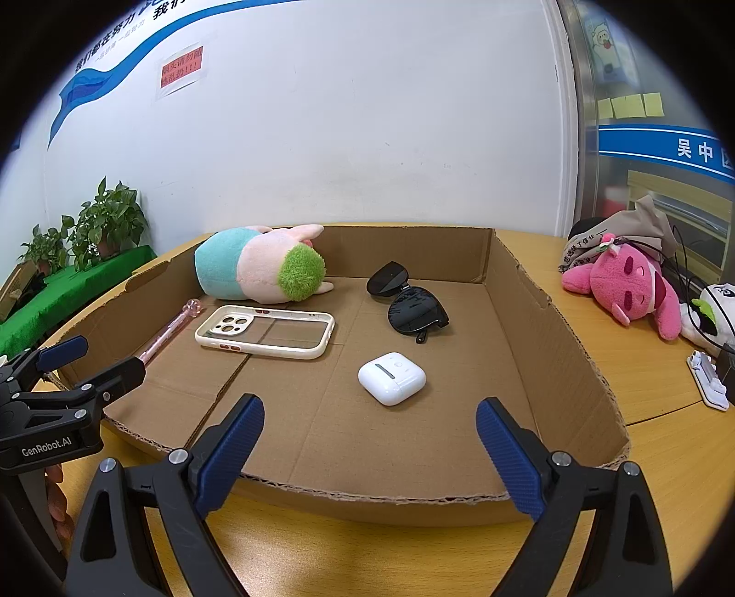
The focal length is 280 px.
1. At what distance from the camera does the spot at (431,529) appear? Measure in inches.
Approx. 4.8 in
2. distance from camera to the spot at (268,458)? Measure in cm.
Approx. 16.0 cm
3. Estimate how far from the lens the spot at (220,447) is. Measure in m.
Approx. 0.072 m
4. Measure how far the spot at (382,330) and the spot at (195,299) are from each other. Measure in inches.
Approx. 10.0 in
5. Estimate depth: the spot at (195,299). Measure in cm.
Approx. 33.0 cm
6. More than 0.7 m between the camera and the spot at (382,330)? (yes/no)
No
